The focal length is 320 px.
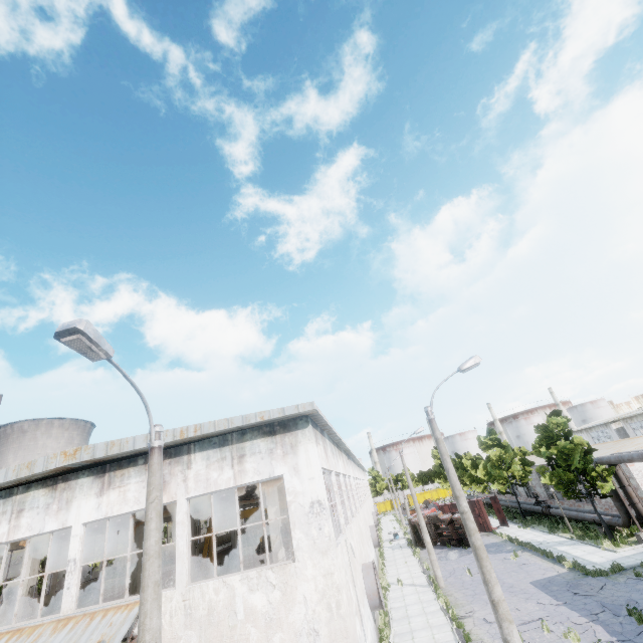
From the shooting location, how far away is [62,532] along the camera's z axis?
17.5m

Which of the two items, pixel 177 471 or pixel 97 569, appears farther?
pixel 97 569

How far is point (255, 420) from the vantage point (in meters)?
12.1

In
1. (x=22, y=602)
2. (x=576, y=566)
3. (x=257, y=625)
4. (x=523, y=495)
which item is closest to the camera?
(x=257, y=625)

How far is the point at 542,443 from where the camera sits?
2592cm

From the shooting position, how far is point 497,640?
46.5 feet

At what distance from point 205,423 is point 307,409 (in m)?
4.01

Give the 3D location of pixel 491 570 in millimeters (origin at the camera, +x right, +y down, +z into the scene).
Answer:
(4784, 6985, 9031)

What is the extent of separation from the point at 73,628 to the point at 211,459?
6.08 m

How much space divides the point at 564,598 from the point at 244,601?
17.0 metres

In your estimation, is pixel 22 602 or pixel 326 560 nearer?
pixel 326 560

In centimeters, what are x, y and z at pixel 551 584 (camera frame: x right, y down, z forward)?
(1321, 1512, 1850)

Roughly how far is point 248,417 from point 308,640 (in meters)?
6.83

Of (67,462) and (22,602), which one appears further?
(22,602)

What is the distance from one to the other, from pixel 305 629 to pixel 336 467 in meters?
7.92

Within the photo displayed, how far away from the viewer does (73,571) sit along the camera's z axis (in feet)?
37.2

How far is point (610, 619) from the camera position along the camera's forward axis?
45.1ft

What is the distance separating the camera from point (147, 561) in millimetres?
5469

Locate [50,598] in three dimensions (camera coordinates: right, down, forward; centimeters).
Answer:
(-1591, 1626, 1889)

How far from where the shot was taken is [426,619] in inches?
702

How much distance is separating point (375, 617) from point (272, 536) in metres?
8.56

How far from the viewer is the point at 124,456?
13062 millimetres

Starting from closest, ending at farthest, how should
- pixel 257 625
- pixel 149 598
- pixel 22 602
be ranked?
1. pixel 149 598
2. pixel 257 625
3. pixel 22 602
